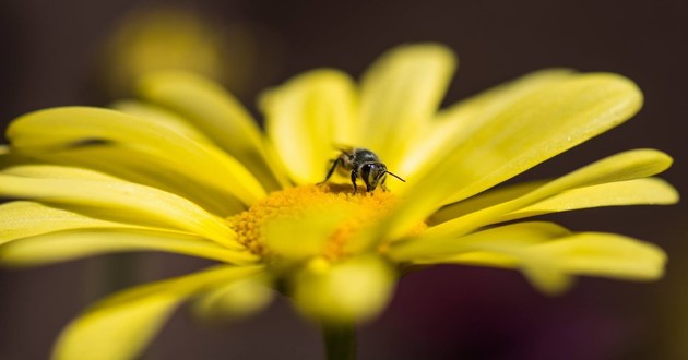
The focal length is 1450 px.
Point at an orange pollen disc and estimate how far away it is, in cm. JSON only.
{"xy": [315, 210], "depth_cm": 11.8}
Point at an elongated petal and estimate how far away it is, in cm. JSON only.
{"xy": [520, 141], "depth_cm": 12.4}
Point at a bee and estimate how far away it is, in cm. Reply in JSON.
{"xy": [362, 168], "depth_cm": 12.8}
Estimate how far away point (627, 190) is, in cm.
11.5
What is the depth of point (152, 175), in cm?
12.9
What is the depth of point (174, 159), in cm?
12.7
